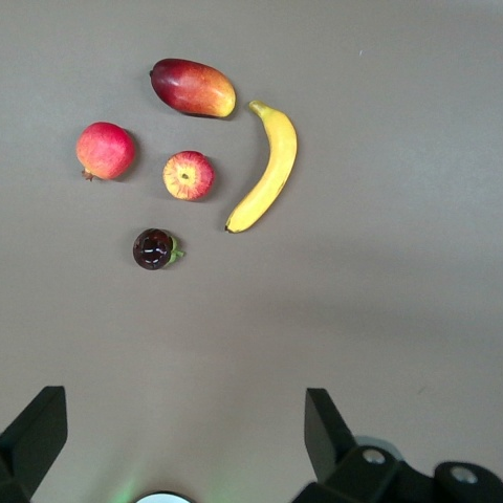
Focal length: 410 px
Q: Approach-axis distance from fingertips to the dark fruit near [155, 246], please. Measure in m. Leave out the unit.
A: 0.435
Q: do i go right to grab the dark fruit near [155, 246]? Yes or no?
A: no
